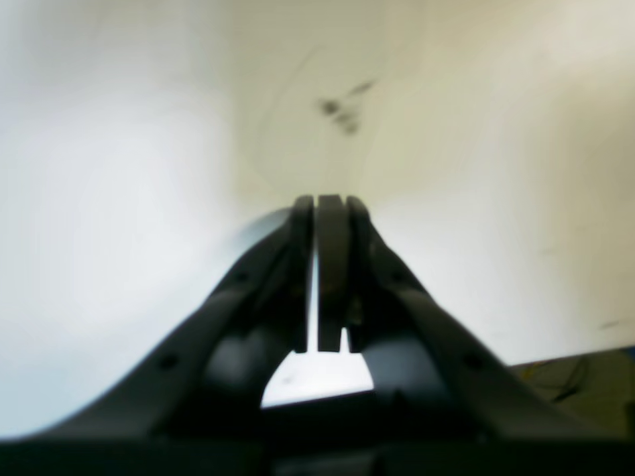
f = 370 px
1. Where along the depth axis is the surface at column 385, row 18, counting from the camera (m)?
0.111
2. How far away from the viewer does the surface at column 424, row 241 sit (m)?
0.125
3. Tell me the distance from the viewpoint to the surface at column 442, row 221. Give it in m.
0.124
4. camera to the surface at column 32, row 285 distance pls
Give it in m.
0.140
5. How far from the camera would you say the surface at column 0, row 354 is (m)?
0.148
